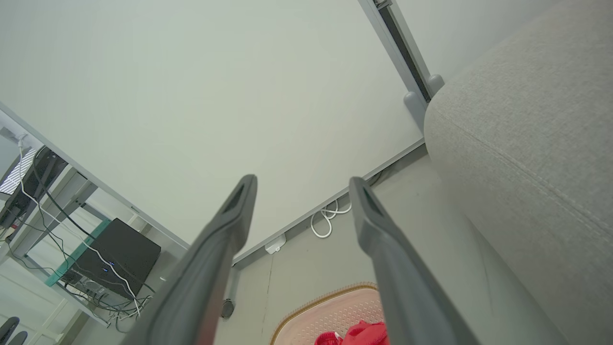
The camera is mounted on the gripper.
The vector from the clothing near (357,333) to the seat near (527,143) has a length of 0.431 metres.
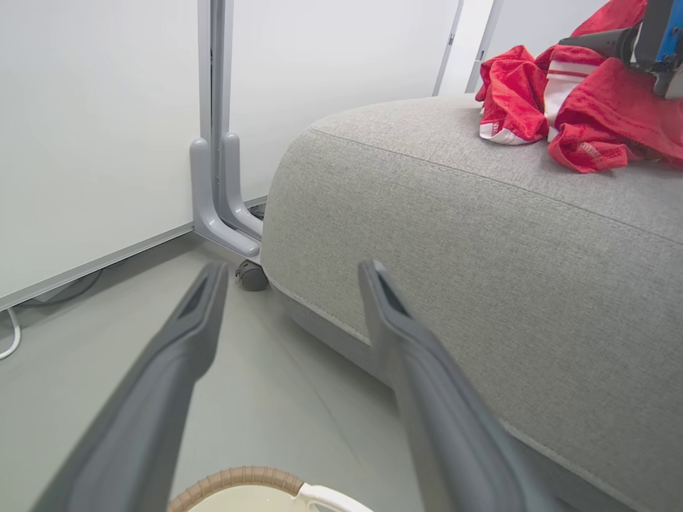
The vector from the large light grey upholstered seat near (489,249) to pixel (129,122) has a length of 0.508 metres.
